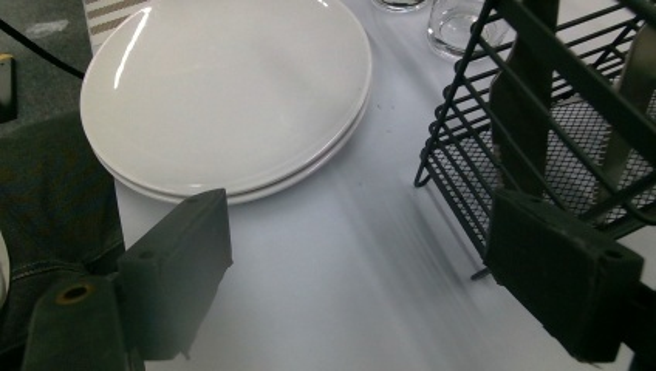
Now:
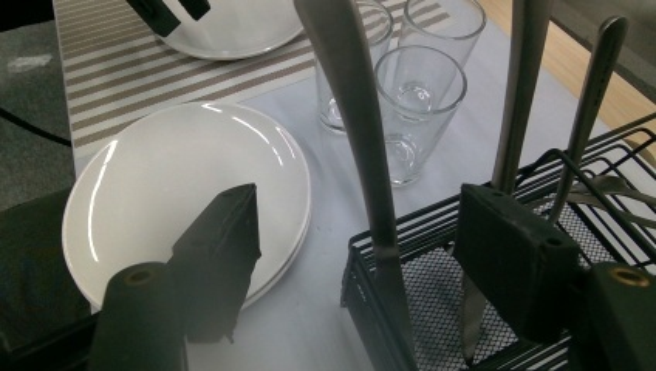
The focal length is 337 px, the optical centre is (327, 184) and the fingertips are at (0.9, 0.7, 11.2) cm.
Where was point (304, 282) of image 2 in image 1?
[365, 161]
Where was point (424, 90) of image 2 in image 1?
out of view
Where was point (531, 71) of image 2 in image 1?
out of view
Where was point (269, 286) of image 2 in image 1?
[320, 163]
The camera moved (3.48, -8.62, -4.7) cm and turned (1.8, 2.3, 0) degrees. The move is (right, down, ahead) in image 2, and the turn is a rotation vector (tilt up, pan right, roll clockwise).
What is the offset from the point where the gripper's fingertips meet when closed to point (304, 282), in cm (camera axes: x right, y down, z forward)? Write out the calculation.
In image 1: (365, 161)
Lens distortion: small
Without the rotation = (365, 161) rotated by (-1.8, -2.3, 0) degrees = (351, 172)
Disparity in y = 172 − 282 = -110 px
Pixels from centre = 172 − 184 = -12 px
Depth = (focal length × move down − pixels from centre × move ahead) / disparity = (337 × (-8.62) − (-12) × (-4.7)) / (-110) = (-2904.94 − 56.4) / (-110) = -2961.34 / (-110) = 26.9 cm
Right of the camera = (x − centre x) × depth / focal length = (304 − 327) × 26.9 / 337 = -1.8 cm
Down from the camera = (y − centre y) × depth / focal length = (282 − 184) × 26.9 / 337 = 7.8 cm
From the fingertips = (right, down, depth) − fingertips = (-1.8, 7.8, 26.9) − (0.9, 0.7, 11.2) = (-2.7, 7.1, 15.7) cm
Between the fingers? no
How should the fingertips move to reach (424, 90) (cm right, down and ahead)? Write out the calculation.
In image 1: out of view, so can't triangulate
Estimated depth ≈ 26.3 cm
Right of the camera = (x − centre x) × depth / focal length = (424 − 327) × 26.3 / 337 = 7.6 cm
Down from the camera = (y − centre y) × depth / focal length = (90 − 184) × 26.3 / 337 = -7.3 cm
From the fingertips = (right, down, depth) − fingertips = (7.6, -7.3, 26.3) − (0.9, 0.7, 11.2) = (6.7, -8.0, 15.1) cm
Between the fingers? no
